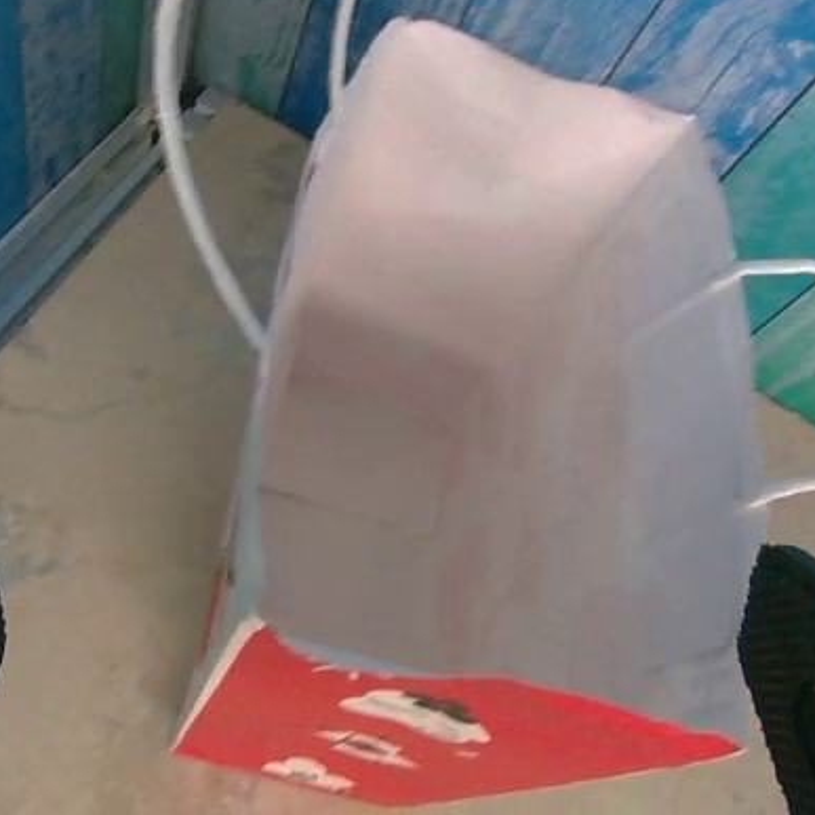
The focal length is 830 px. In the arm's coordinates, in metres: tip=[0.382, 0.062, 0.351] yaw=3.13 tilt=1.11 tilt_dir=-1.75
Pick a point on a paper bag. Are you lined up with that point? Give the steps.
Paper bag: pixel (411, 483)
Going straight down, the gripper lands at: (138, 810)
Offset right in the picture ≈ 0.131 m
Offset up in the picture ≈ 0.168 m
Picture right, in the arm's axes = (cos(yaw), sin(yaw)) = (cos(3.13), sin(3.13)) = (-1.000, 0.012)
Picture up, in the arm's axes = (-sin(yaw), cos(yaw)) = (-0.012, -1.000)
Move = offset right × picture right + offset up × picture up = 0.131 × (-1.000, 0.012) + 0.168 × (-0.012, -1.000) = (-0.133, -0.166) m
New position = tip + move = (0.382, 0.062) + (-0.133, -0.166) = (0.249, -0.104) m
Length of the move = √((-0.133)² + (-0.166)²) = 0.213 m
Lined up (within 0.02 m)? 0.213 ≥ 0.02, so no
